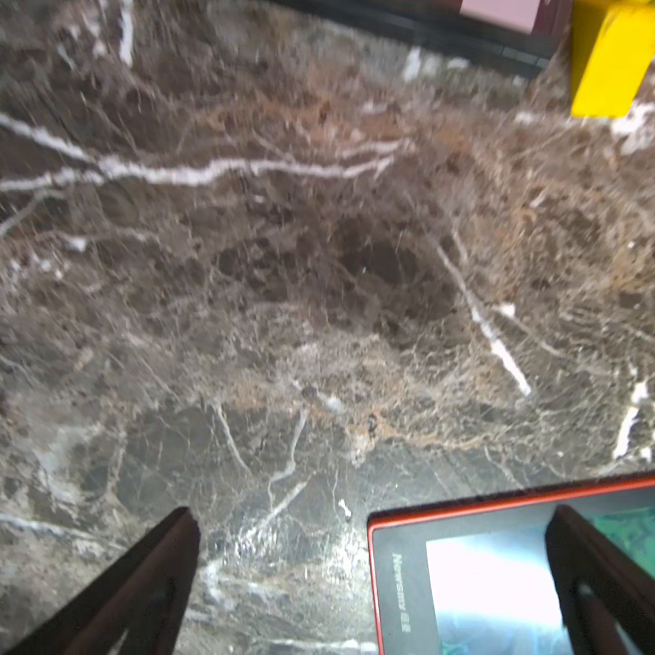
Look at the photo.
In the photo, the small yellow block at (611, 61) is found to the right of the gripper.
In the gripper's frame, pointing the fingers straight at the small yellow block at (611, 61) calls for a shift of 4 inches right and 4 inches up.
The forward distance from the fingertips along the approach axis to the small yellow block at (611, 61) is 6 inches.
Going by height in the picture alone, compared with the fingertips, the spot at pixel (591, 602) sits lower.
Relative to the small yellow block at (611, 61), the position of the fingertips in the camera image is lower.
